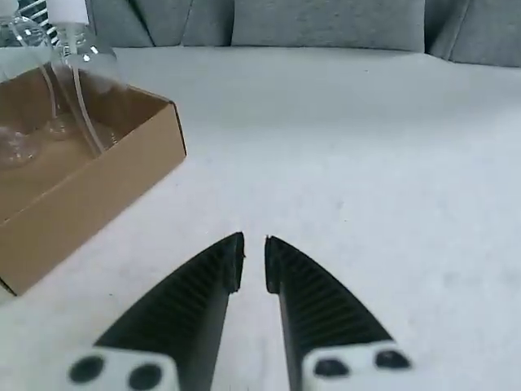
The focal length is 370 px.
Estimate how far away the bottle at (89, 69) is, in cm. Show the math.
Actual span ≈ 4.5 cm
Edge pixels: (59, 83), (116, 58)
Span in the image = √((116 - 59)² + (83 - 58)²) = 62 px
Distance = focal length × actual span / span in the image = 370 × 4.5 / 62 = 26.9 cm
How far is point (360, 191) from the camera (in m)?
0.281
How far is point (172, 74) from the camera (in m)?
0.410
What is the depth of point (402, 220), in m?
0.258
